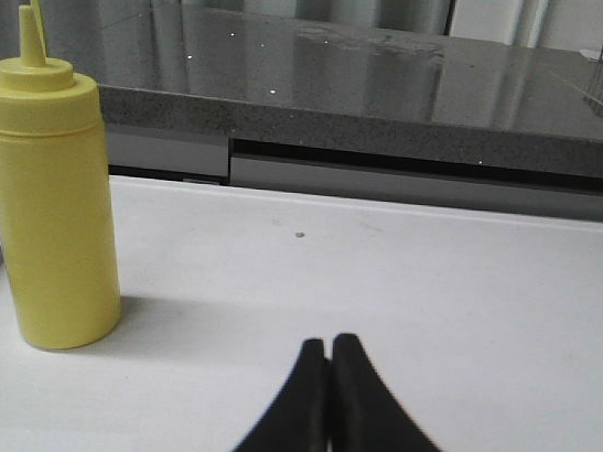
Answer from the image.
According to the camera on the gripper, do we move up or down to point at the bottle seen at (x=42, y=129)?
up

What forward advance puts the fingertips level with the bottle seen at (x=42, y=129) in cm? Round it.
18

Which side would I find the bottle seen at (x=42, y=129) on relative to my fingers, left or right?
left

